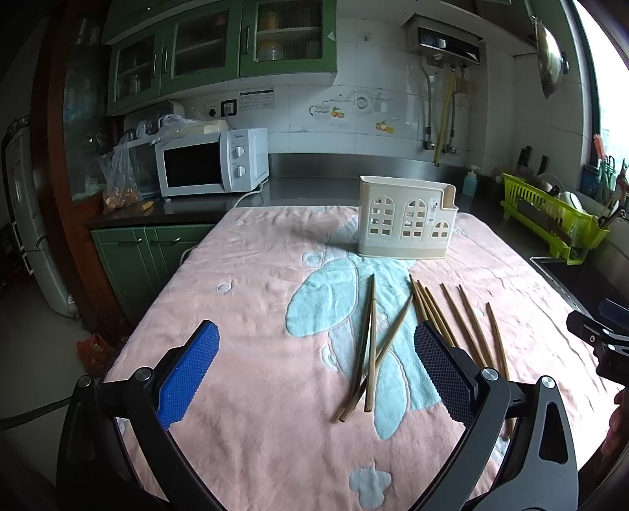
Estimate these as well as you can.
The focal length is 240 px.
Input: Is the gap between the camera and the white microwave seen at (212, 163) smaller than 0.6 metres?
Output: No
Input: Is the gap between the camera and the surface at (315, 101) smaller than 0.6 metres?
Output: No
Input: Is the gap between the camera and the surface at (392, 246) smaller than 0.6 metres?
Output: Yes
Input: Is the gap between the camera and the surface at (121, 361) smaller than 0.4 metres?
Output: Yes
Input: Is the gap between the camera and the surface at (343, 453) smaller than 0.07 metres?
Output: No
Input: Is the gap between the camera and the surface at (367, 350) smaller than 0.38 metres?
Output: Yes
